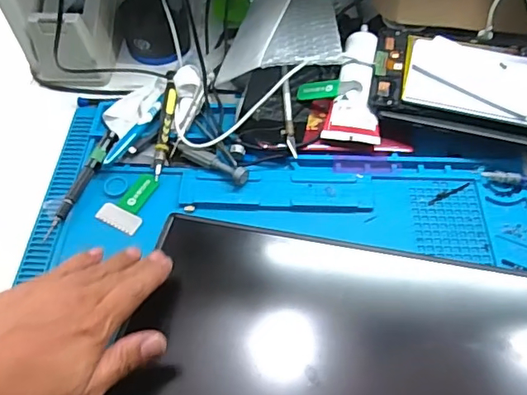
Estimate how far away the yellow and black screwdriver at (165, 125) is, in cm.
53.7
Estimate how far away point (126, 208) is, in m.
0.499
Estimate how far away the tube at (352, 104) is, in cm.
55.7
